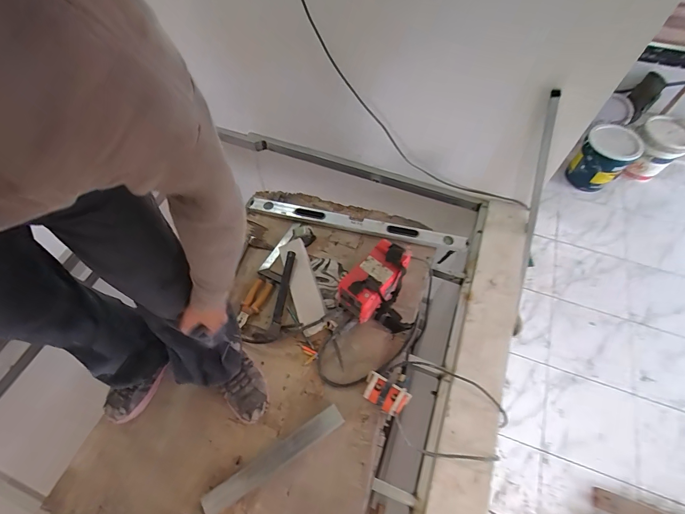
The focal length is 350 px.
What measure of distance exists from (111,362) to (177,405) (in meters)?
0.208

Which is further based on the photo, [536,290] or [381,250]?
[536,290]

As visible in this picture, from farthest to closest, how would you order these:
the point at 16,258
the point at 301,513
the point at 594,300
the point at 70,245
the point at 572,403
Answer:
the point at 594,300, the point at 572,403, the point at 301,513, the point at 16,258, the point at 70,245

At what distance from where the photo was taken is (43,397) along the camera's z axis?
2.286 feet

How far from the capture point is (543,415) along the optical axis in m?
1.524

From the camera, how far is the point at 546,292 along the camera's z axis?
1.814m

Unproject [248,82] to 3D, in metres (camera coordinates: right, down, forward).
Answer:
(-0.360, -0.669, 1.336)

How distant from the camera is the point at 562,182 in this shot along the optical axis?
2.307 meters

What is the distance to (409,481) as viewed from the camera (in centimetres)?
83.2

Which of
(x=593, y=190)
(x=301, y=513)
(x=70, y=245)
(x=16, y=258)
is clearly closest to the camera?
(x=70, y=245)

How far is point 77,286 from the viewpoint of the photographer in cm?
66.3

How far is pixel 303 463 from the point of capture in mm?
839

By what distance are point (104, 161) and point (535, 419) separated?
179.8 cm

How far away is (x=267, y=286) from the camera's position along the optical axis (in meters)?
1.054

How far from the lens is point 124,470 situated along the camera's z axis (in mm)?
820

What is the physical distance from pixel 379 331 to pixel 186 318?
552 mm

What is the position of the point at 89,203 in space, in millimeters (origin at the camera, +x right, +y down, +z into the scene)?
(-341, -72, 470)

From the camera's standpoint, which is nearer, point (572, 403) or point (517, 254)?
point (517, 254)

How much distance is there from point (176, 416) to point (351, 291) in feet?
1.776

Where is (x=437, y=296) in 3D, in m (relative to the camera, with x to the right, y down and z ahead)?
(0.516, 0.216, 1.901)

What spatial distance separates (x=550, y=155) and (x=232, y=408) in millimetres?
1189

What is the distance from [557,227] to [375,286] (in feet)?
5.760

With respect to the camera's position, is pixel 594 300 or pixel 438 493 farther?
pixel 594 300
